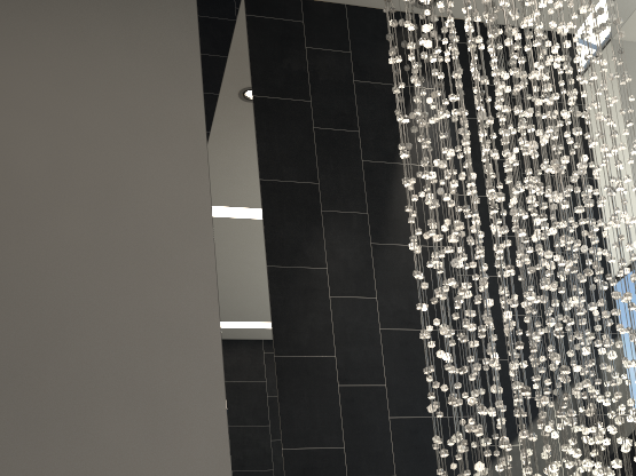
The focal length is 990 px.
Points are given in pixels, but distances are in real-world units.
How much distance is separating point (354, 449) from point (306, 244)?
1291mm

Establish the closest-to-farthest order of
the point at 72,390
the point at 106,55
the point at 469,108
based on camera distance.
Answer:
the point at 72,390 < the point at 106,55 < the point at 469,108

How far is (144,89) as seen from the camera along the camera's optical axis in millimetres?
6357

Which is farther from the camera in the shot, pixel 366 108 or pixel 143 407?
pixel 366 108

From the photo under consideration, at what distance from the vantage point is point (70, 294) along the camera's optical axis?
5.68 m

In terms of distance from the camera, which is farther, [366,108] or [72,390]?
[366,108]

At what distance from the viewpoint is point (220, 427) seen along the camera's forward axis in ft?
18.1

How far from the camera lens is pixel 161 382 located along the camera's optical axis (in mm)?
5571

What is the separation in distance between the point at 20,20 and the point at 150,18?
29.1 inches

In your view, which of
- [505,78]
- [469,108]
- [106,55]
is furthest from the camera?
[469,108]

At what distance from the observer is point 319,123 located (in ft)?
21.5

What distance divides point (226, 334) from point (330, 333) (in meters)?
0.62

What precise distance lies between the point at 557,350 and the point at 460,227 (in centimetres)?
172

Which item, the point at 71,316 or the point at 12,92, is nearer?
the point at 71,316

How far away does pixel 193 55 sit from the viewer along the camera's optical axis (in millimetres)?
6539

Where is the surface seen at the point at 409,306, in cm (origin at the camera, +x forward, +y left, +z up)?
(615, -56, -41)

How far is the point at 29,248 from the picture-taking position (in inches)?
226

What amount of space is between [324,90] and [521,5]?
1.31 m

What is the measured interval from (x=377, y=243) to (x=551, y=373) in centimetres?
137

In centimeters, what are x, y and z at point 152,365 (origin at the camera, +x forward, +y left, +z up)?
(560, 92, -71)

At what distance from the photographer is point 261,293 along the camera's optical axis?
5.95 m

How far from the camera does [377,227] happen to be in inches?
249

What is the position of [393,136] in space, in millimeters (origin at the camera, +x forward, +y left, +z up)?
(6652, -491, 623)
